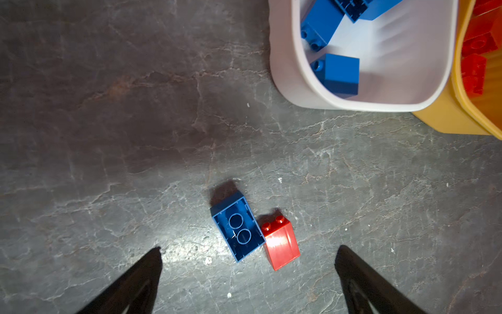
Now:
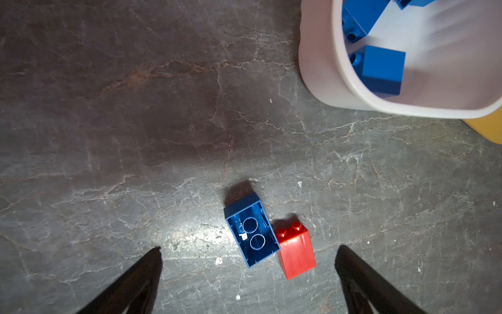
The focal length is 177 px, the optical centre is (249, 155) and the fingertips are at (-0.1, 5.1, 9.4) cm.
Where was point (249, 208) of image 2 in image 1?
[234, 204]
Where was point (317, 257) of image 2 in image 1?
[301, 248]
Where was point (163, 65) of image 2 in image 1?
[144, 75]
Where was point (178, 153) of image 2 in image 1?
[162, 159]
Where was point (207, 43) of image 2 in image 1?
[186, 54]
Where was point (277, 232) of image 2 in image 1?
[262, 227]
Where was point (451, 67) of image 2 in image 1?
[398, 70]
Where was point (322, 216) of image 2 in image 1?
[302, 209]
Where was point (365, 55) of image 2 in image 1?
[326, 62]
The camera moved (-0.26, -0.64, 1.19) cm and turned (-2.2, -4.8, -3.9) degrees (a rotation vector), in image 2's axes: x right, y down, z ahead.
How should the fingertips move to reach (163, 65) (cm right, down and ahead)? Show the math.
Same point in image 1: (144, 75)
Lens distortion: small
Corrected for the turn = (144, 75) rotated by (2.2, 4.8, 3.9) degrees = (167, 64)
Shift in x = 167 - 163 = 4 px, too small to triangulate
Estimated depth ≈ 13.8 cm
Right of the camera ≈ -6.7 cm
Down from the camera ≈ -6.6 cm
Offset = (right, down, depth) - fingertips = (-6.7, -6.6, 13.8) - (-0.1, 5.1, 9.4) = (-6.6, -11.7, 4.4) cm
Between the fingers? no
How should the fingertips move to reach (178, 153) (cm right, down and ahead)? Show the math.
Same point in image 1: (162, 159)
Lens distortion: small
Corrected for the turn = (162, 159) rotated by (2.2, 4.8, 3.9) degrees = (180, 147)
Shift in y = 147 - 153 = -6 px, too small to triangulate
Estimated depth ≈ 14.8 cm
Right of the camera = (x - centre x) × depth / focal length = (178 - 249) × 14.8 / 177 = -5.9 cm
Down from the camera = (y - centre y) × depth / focal length = (153 - 155) × 14.8 / 177 = -0.2 cm
Offset = (right, down, depth) - fingertips = (-5.9, -0.2, 14.8) - (-0.1, 5.1, 9.4) = (-5.8, -5.3, 5.4) cm
Between the fingers? no
